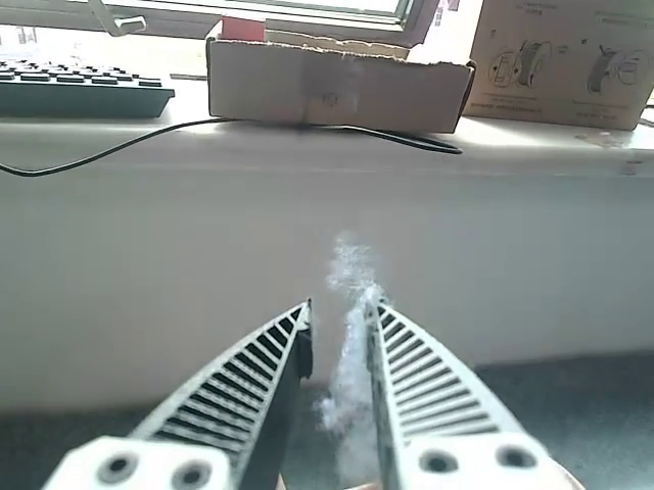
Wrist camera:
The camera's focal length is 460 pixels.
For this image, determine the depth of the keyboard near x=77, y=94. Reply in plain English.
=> Approximately 29.1cm.
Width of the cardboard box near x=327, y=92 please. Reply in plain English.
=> 4.9cm, roughly.
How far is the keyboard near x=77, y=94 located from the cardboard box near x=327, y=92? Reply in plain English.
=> Just about 15.9cm.
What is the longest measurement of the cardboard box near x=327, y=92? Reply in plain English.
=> About 17.9cm.
